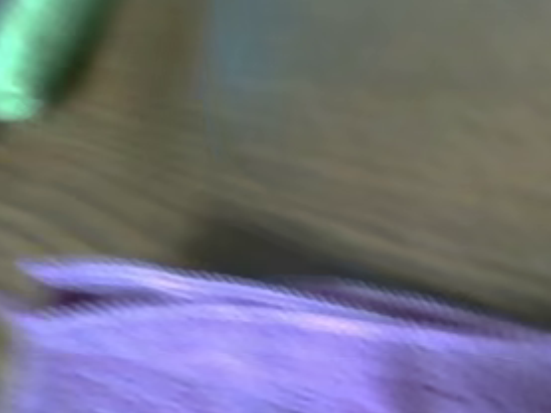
Input: Would you say pixel (74, 211) sits under 3.9 inches away from the camera?
(a) Yes
(b) No
Output: (b) No
Input: Work out which of pixel (203, 114) and pixel (10, 0) is closer to the camera.
(a) pixel (203, 114)
(b) pixel (10, 0)
Output: (a) pixel (203, 114)
Input: Along the viewing direction, how far away is pixel (132, 147)?
(a) 9.5 inches
(b) 20.8 inches
Output: (a) 9.5 inches
Input: Estimate the camera's range to pixel (550, 320).
(a) 25.9 inches
(b) 5.5 inches
(c) 56.0 inches
(d) 12.0 inches
Output: (b) 5.5 inches
Input: Find the distance between pixel (400, 8) and the camera.
(a) 14.4 inches
(b) 8.0 inches
(c) 26.0 inches
Output: (b) 8.0 inches
